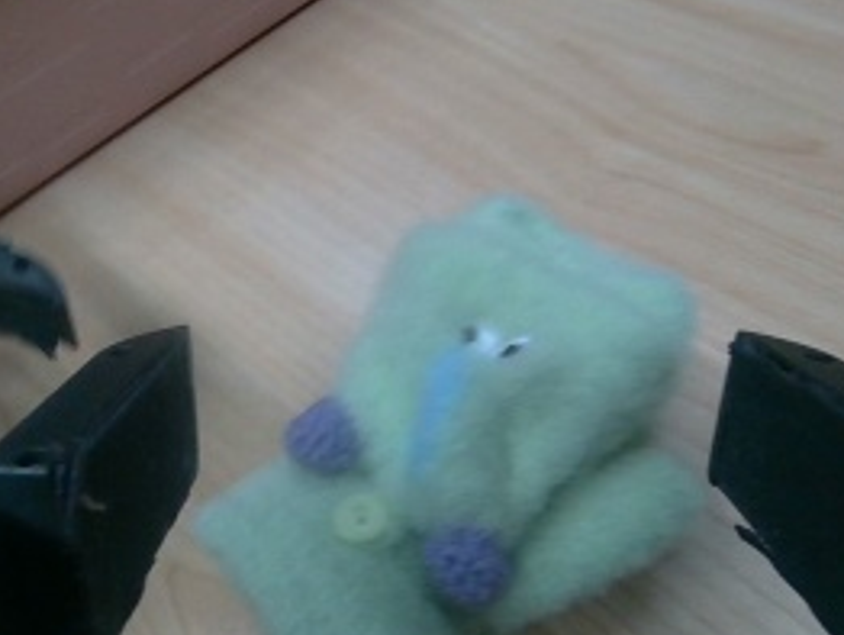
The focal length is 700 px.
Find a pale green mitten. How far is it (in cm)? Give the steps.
Location: (465, 494)
Edge pixels: (251, 603), (682, 286)
Apparent size = √((682 − 251)² + (603 − 286)²) = 535 px
Physical size ≈ 10.7 cm
Depth = focal length × physical size / apparent size = 700 × 10.7 / 535 = 14.0 cm
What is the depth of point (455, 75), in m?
0.264
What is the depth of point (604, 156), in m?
0.232
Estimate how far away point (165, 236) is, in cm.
23.9
